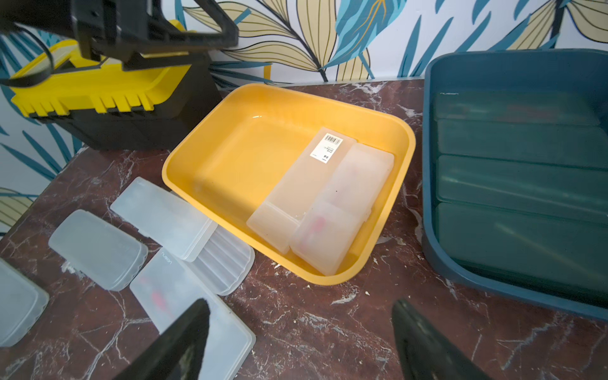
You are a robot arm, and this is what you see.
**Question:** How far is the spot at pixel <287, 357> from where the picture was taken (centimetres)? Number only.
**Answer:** 25.2

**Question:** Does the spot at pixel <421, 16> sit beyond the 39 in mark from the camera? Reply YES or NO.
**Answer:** NO

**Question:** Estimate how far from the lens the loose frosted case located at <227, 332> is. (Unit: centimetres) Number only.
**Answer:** 25.9

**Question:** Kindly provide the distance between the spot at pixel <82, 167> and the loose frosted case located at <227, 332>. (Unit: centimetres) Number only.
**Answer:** 55.9

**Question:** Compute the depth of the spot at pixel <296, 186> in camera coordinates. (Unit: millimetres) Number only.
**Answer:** 335

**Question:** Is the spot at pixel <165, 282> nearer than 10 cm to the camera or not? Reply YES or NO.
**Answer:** NO

